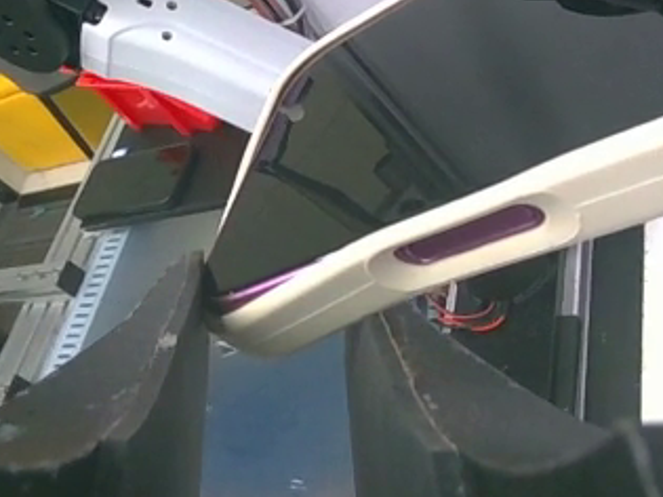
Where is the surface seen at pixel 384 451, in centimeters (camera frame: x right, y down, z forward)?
(0.5, 2.1, 8.9)

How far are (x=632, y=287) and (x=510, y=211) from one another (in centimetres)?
44.5

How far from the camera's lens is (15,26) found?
40.1cm

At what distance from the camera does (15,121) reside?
2364 millimetres

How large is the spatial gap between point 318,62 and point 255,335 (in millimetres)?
61

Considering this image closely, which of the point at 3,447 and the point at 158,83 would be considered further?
the point at 158,83

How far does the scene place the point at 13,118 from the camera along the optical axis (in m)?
2.35

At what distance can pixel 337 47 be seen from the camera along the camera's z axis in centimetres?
15.3

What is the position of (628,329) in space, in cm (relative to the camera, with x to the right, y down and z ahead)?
(17.4, 4.7, 49.7)

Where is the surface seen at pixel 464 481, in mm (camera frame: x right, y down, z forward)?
(8, 14, 53)

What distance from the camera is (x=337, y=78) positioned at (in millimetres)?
144

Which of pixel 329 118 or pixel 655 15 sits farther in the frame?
pixel 329 118

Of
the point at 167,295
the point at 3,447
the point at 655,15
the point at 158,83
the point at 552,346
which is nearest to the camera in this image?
the point at 3,447

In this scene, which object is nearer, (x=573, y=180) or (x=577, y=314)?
(x=573, y=180)

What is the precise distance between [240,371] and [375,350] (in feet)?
1.81

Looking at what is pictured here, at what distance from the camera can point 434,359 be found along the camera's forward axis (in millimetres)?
98

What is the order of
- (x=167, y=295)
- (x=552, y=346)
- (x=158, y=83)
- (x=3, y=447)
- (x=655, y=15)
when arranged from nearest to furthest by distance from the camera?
(x=3, y=447), (x=655, y=15), (x=167, y=295), (x=158, y=83), (x=552, y=346)

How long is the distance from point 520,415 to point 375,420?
0.070 feet

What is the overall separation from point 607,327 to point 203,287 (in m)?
0.42

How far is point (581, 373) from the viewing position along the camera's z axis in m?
0.50

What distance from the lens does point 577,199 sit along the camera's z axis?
8.9cm

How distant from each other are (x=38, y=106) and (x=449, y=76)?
7.683ft

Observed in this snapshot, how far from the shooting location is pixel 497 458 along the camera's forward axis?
67 mm
